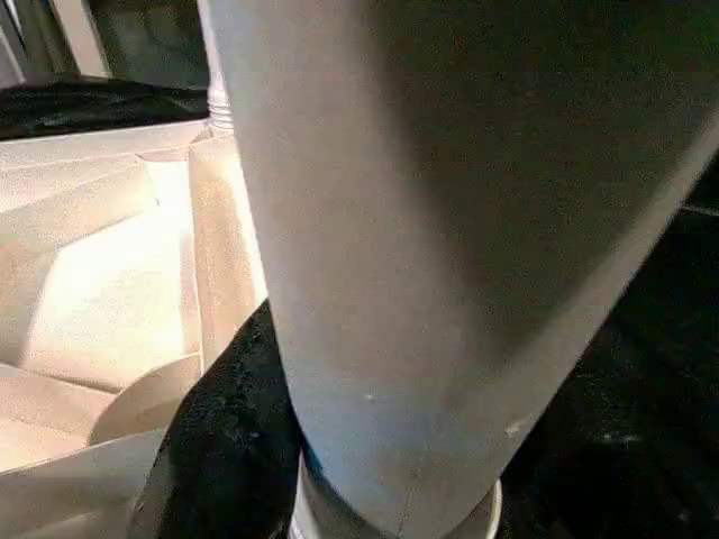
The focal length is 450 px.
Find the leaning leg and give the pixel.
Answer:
[449,225]

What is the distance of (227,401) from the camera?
64 mm

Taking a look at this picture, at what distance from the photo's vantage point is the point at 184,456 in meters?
0.056
